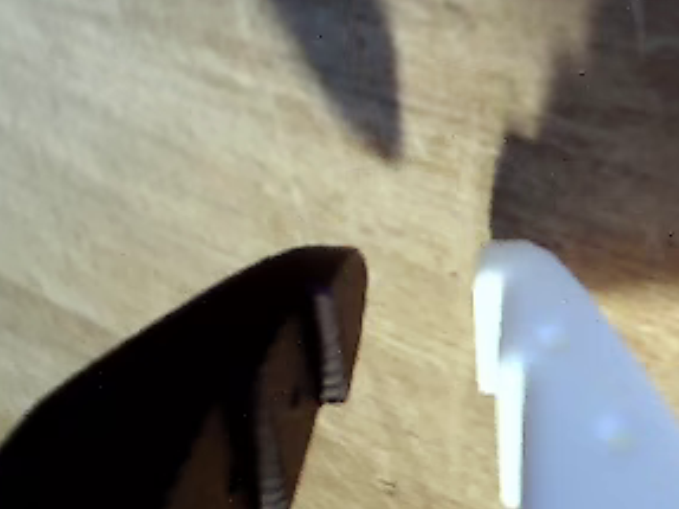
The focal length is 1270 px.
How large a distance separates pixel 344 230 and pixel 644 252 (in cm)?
3.8

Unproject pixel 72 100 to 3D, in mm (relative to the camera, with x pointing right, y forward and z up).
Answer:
(-33, 159, 19)

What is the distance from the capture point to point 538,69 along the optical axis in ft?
0.352

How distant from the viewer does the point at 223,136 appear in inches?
5.62

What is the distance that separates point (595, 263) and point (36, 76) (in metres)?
0.080

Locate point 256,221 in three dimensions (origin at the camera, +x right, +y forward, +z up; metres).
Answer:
(-0.009, 0.149, 0.004)

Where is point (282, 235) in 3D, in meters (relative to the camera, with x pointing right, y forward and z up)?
(-0.006, 0.147, 0.002)

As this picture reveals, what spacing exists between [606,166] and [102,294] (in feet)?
0.312

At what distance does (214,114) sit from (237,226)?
0.051 ft

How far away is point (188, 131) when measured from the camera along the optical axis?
0.147 metres

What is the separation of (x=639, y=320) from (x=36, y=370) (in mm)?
125

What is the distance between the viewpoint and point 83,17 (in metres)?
0.147

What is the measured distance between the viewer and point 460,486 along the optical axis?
0.153 metres

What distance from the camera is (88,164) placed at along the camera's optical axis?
0.543 feet

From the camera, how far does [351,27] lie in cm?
11.9

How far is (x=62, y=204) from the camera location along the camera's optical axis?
0.578 ft

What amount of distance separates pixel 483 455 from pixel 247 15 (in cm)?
5.7

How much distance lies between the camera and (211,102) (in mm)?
141

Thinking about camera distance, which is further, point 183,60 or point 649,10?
point 183,60
